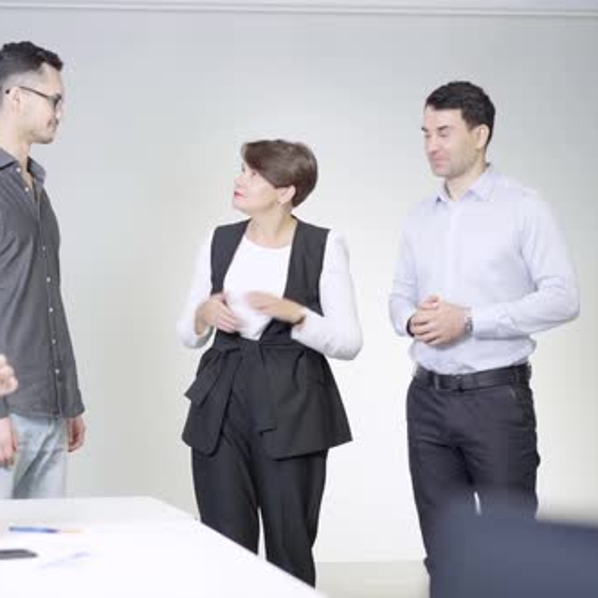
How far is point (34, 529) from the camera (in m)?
2.236
